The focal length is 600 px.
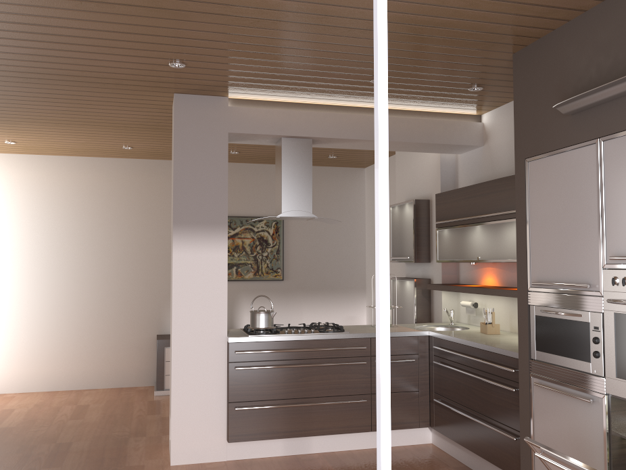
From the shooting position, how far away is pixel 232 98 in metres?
4.56

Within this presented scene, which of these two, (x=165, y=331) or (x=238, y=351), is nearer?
(x=238, y=351)

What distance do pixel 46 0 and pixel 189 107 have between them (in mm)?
1638

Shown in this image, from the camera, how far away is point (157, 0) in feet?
9.38

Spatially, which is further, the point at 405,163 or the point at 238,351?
the point at 405,163

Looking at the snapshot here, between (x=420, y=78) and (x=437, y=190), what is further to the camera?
(x=437, y=190)

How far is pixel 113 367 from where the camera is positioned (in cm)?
700

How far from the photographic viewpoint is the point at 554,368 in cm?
322

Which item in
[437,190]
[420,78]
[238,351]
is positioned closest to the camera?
[420,78]

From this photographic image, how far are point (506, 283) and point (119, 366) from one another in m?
4.57

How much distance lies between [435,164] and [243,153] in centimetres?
231

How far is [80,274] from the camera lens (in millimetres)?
6951

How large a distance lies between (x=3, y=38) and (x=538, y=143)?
120 inches

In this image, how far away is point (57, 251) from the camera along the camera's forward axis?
22.6ft

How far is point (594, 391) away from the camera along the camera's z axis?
292cm

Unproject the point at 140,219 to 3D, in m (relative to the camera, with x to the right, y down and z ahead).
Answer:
(-2.05, -0.19, 7.15)

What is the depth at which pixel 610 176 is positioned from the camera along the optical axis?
2.84 metres

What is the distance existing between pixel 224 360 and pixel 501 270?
2276 mm

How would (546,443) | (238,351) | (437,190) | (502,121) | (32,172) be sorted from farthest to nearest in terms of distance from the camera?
(32,172)
(437,190)
(502,121)
(238,351)
(546,443)

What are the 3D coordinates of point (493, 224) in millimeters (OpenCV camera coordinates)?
(1305, -78, 4347)

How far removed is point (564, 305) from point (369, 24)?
1.80 m

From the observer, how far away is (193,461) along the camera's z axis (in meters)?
4.34

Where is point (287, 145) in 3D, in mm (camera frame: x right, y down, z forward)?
(-199, -700, 4702)
